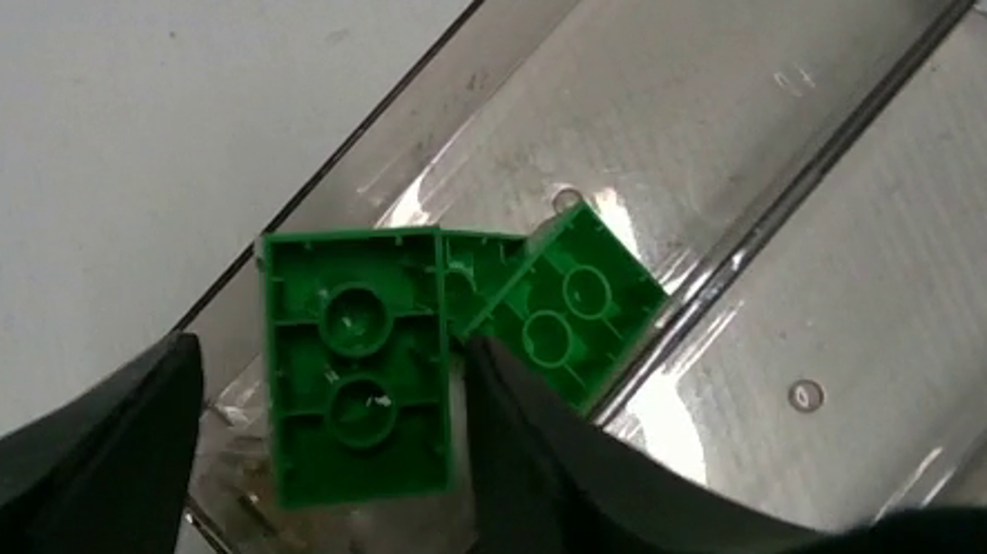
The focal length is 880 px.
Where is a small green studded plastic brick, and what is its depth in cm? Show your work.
Pixel: (351, 295)
Edges: (351, 233), (366, 498)
Size in pixels = √((366 − 351)² + (498 − 233)²) = 265 px
True size ≈ 5.0 cm
Depth = focal length × true size ÷ size in pixels = 880 × 5.0 ÷ 265 = 16.6 cm
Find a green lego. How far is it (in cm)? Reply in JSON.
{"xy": [481, 262], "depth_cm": 21.7}
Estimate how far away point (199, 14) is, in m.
0.270
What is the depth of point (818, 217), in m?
0.231
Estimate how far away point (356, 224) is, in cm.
25.0
